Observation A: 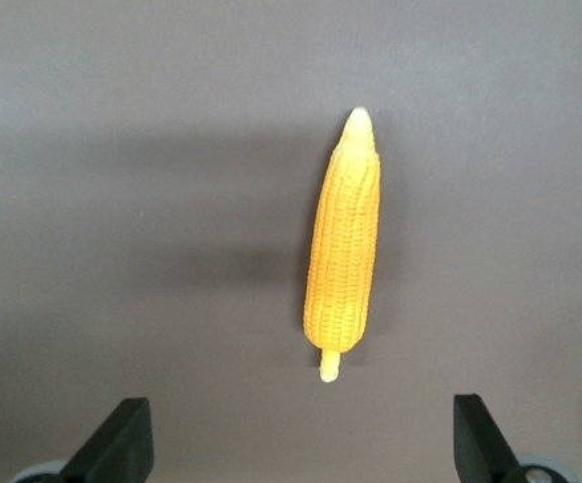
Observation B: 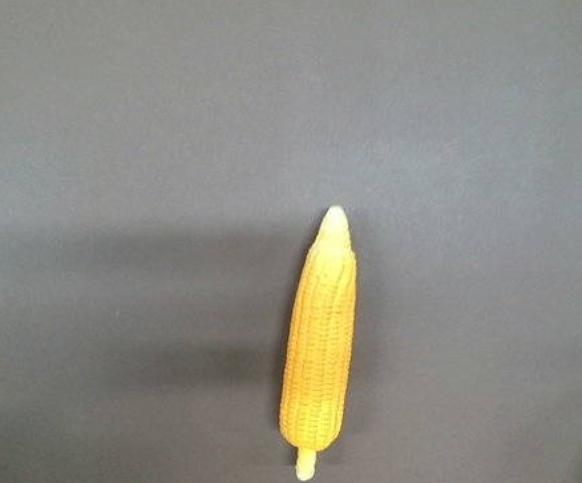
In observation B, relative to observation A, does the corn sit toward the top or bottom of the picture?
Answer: Bottom
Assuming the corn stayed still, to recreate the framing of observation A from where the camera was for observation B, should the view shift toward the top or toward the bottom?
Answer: Toward the bottom
